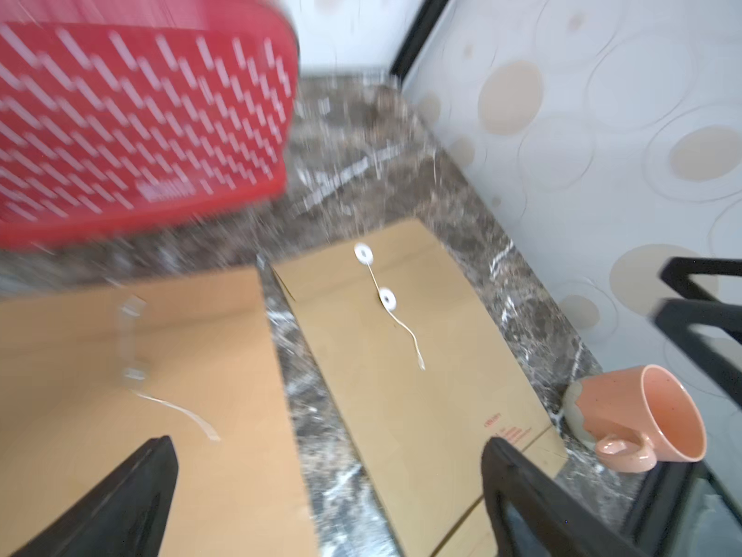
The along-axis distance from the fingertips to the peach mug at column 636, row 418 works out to 16.4 centimeters.
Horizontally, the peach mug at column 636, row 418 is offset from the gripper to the right.
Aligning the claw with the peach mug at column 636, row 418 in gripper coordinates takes 32.4 centimeters to the right and 18.0 centimeters down.
